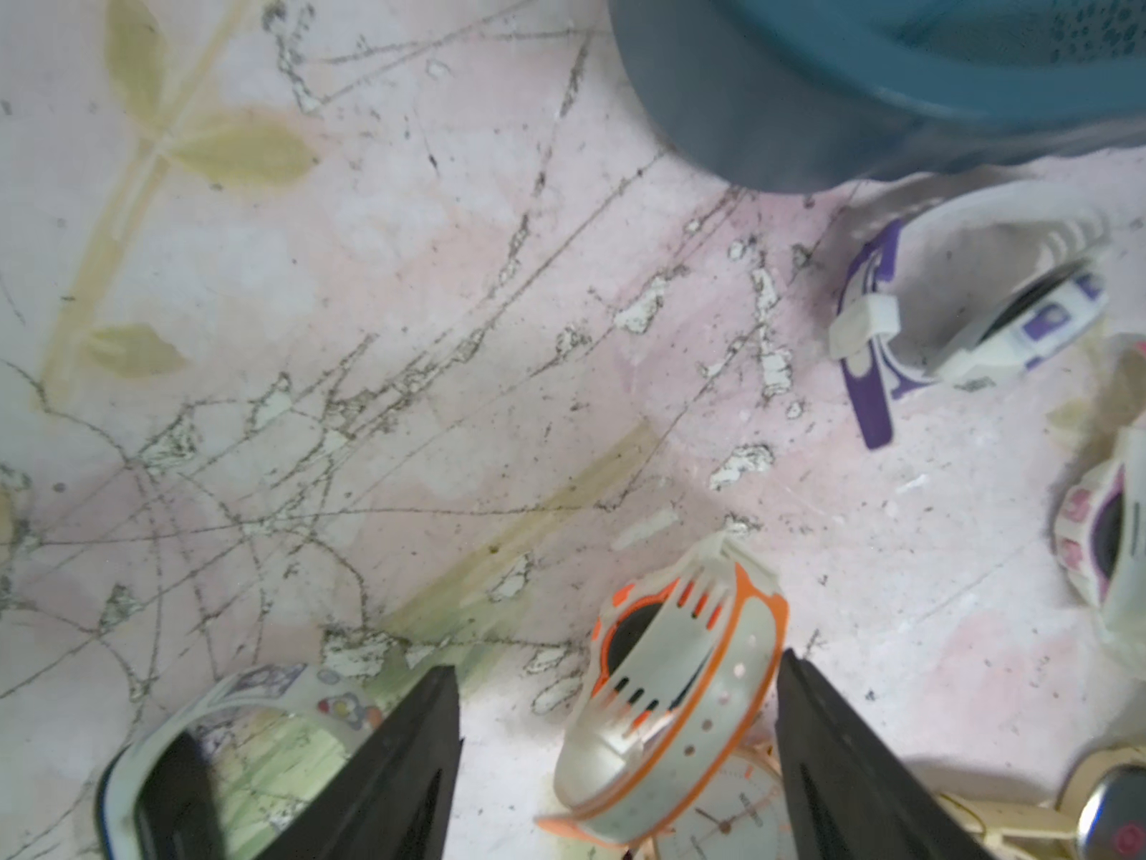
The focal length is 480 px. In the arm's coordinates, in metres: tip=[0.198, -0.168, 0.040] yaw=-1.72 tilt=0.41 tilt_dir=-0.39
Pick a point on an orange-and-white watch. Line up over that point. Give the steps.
Orange-and-white watch: at (679, 671)
Where the gripper would land: (613, 647)
Error right in the image ≈ 0.012 m
Error up in the image ≈ 0.002 m
Image right, in the arm's axes = (cos(yaw), sin(yaw)) = (cos(-1.72), sin(-1.72)) = (-0.149, -0.989)
Image up, in the arm's axes = (-sin(yaw), cos(yaw)) = (0.989, -0.149)
Move = error right · image right + error up · image up = 0.012 · (-0.149, -0.989) + 0.002 · (0.989, -0.149) = (0.000, -0.012) m
Target = tip + move = (0.198, -0.168) + (0.000, -0.012) = (0.198, -0.180) m
Length of the move = √(0.000² + (-0.012)²) = 0.012 m
Already lined up (within 0.02 m)? 0.012 < 0.02, so yes
